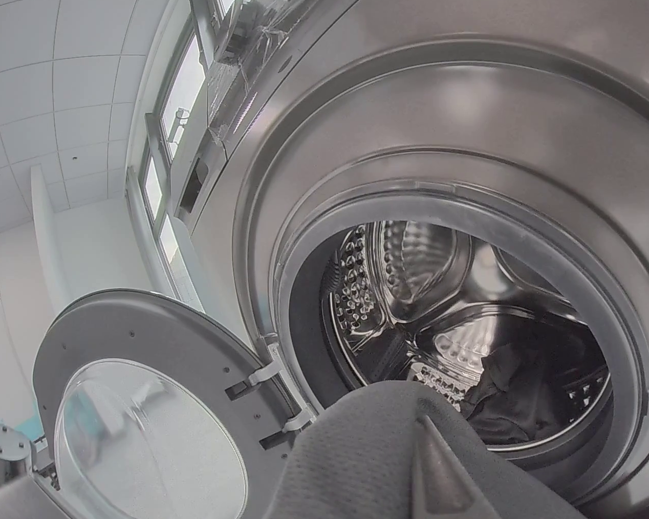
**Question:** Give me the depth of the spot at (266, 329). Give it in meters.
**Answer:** 0.320 meters

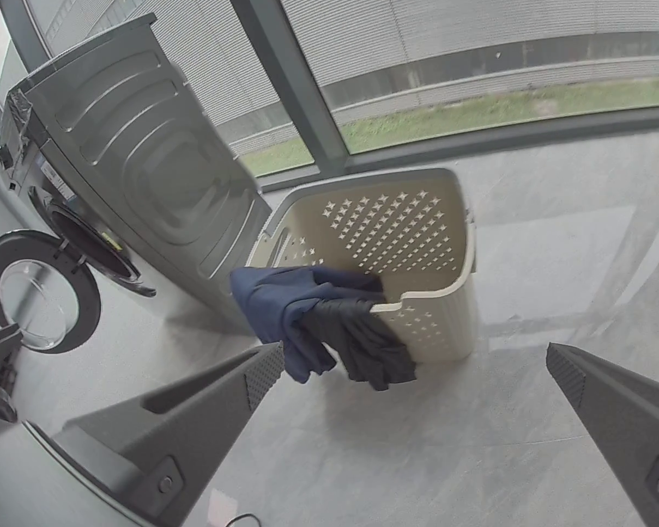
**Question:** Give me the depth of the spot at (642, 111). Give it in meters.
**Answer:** 0.543 meters

